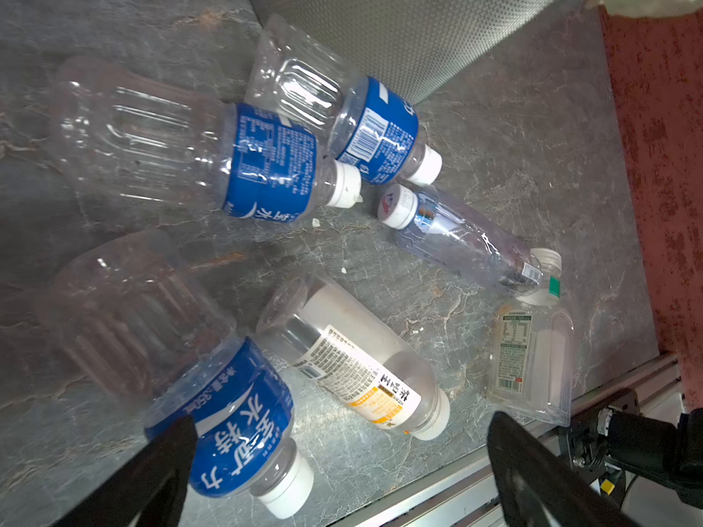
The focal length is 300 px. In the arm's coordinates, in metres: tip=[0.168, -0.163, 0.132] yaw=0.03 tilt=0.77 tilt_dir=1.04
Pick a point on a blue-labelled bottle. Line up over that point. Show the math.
Blue-labelled bottle: at (147, 139)
Spot straight below the gripper: (275, 384)
Offset right in the picture ~ -0.067 m
Offset up in the picture ~ 0.110 m
Picture right, in the arm's axes = (cos(yaw), sin(yaw)) = (cos(0.03), sin(0.03)) = (1.000, 0.030)
Picture up, in the arm's axes = (-sin(yaw), cos(yaw)) = (-0.030, 1.000)
Move = offset right * picture right + offset up * picture up = -0.067 * (1.000, 0.030) + 0.110 * (-0.030, 1.000) = (-0.070, 0.108) m
Target = tip + move = (0.168, -0.163) + (-0.070, 0.108) = (0.098, -0.055) m
Length of the move = sqrt((-0.070)**2 + 0.108**2) = 0.129 m
Lined up already (within 0.02 m)? 0.129 >= 0.02, so no
